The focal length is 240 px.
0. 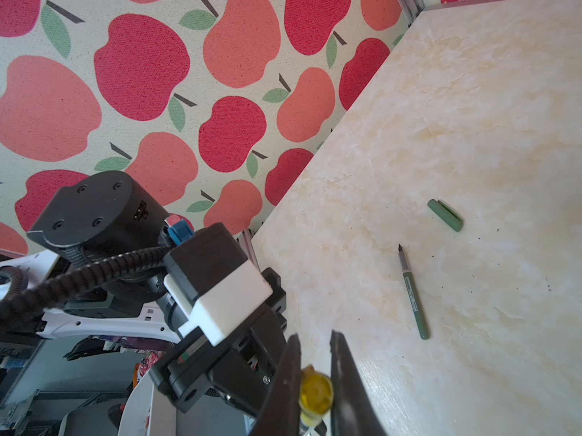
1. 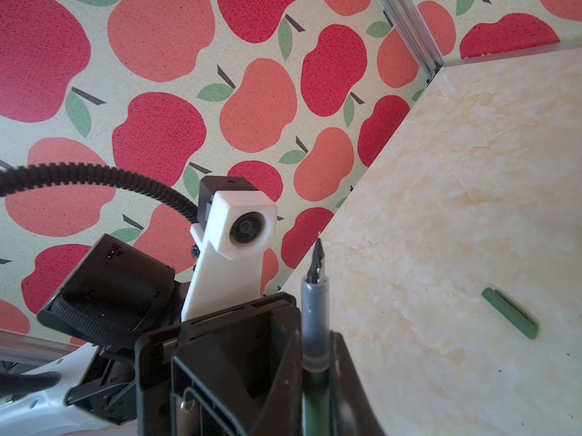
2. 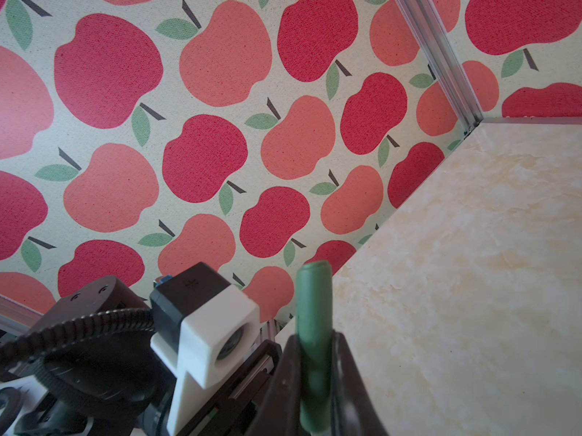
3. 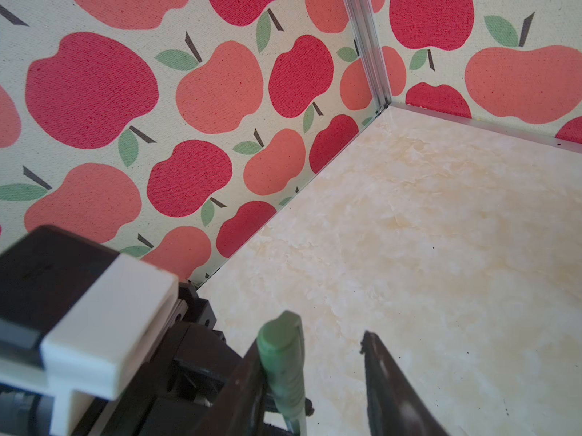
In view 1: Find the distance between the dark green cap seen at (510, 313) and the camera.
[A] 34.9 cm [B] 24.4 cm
[B]
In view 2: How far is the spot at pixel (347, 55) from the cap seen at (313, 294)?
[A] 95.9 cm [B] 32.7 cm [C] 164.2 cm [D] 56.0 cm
[D]
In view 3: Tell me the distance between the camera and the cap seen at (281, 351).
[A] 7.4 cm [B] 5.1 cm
[A]
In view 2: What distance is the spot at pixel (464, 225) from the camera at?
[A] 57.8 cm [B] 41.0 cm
[B]
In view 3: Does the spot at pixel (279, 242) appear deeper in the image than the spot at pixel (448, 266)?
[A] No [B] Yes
[B]
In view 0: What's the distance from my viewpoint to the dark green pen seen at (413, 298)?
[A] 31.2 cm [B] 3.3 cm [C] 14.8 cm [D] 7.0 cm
[A]
